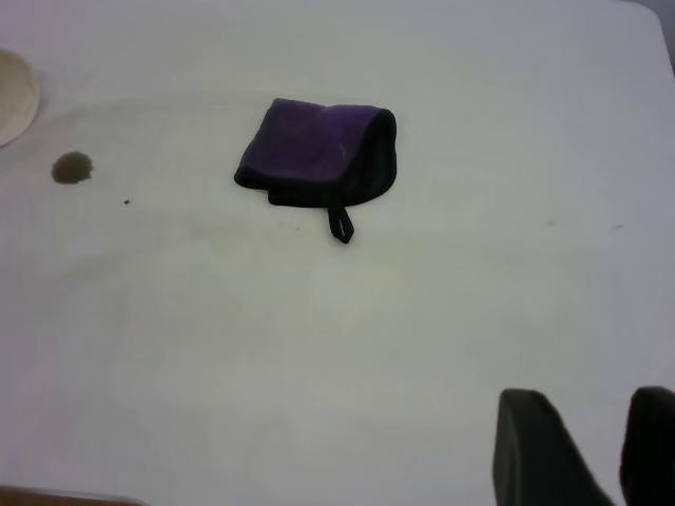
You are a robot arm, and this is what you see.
Camera directions only: what left/right, up/down and forward/back move takes the stain near <72, 167> to the rag near <316, 154>? Roughly is fine. 9 inches to the right, 0 inches up, 0 inches back.
Is the stain near <72, 167> under 1 inch across? No.
